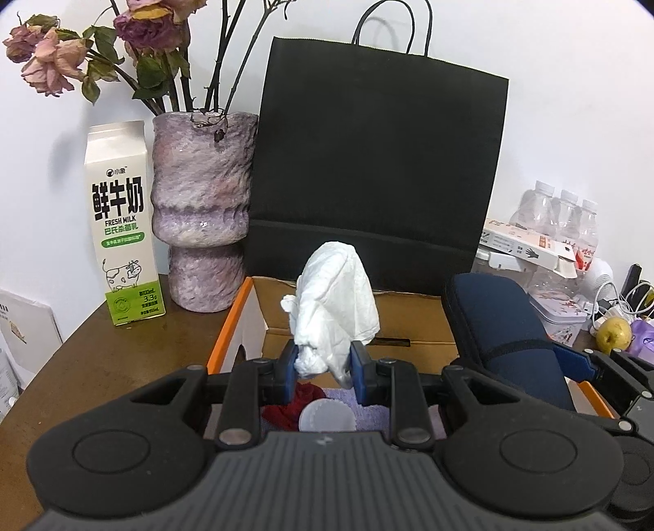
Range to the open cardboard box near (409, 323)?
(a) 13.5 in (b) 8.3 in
(a) 13.5 in

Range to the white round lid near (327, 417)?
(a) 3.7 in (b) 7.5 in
(b) 7.5 in

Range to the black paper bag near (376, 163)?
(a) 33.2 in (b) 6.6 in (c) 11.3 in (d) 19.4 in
(c) 11.3 in

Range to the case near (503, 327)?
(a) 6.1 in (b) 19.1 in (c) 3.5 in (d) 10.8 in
(a) 6.1 in

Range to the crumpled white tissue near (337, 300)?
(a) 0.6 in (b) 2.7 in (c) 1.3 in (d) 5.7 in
(d) 5.7 in

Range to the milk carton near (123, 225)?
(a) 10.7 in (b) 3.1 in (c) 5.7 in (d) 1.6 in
(a) 10.7 in

